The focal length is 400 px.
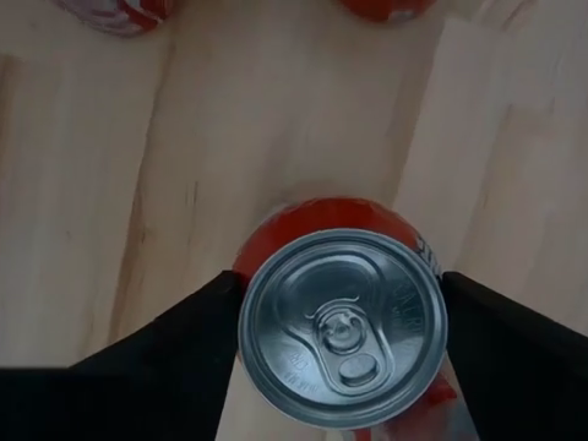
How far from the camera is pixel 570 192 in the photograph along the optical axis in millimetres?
230

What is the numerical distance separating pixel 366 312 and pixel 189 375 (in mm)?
56

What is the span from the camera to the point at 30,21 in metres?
0.20

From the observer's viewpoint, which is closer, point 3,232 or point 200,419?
point 200,419

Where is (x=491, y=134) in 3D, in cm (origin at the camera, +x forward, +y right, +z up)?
(22.3, 11.3, 4.9)

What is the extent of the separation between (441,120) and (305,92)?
0.255ft

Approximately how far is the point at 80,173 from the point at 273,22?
12.9 centimetres

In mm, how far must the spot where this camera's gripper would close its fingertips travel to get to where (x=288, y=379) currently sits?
28

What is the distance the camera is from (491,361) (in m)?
0.08

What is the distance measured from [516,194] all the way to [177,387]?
226mm

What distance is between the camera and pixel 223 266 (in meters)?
0.22

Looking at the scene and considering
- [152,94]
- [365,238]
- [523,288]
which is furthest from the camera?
[523,288]

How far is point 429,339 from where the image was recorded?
0.10 metres

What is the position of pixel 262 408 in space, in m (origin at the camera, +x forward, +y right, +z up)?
(0.235, -0.019, -0.112)

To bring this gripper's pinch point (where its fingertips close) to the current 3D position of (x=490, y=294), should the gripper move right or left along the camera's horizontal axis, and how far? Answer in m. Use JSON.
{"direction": "right", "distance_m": 0.032}

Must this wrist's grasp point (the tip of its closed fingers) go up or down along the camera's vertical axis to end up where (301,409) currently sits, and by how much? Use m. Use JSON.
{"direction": "down", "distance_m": 0.033}

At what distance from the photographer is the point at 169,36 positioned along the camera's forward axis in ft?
0.68

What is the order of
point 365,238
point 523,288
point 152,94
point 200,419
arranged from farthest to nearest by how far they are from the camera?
1. point 523,288
2. point 152,94
3. point 365,238
4. point 200,419

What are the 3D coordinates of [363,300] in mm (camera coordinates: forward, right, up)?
(108, 19, -22)

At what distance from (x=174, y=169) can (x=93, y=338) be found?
10.6 cm

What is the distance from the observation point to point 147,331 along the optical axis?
0.07 metres

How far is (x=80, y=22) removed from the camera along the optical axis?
202 mm

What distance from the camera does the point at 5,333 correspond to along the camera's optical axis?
0.22 metres

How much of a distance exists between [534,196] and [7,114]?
29.3cm

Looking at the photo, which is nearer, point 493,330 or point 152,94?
point 493,330

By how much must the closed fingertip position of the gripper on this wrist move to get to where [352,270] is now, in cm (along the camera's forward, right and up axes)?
(-0.3, 0.3, 0.7)

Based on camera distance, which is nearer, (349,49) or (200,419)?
(200,419)
